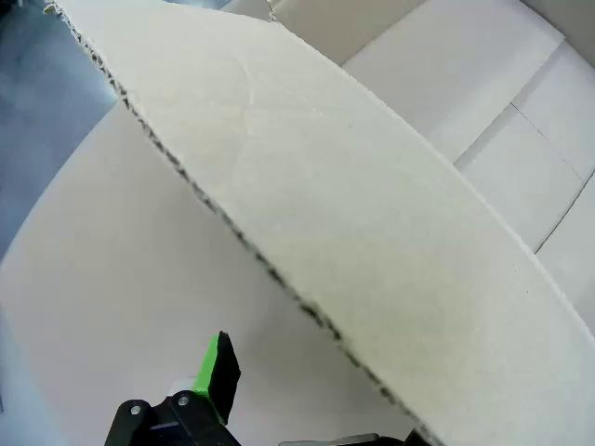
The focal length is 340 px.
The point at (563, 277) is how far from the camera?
20.2 cm
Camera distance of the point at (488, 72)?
23.5 cm
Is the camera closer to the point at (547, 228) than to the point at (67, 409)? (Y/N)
Y
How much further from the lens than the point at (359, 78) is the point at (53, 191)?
6.1 cm
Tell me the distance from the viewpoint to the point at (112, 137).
30.5 cm
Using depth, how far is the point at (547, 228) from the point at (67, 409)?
51.0 cm
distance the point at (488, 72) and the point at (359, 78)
11.6 cm
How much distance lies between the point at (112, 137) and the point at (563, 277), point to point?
43.4 cm
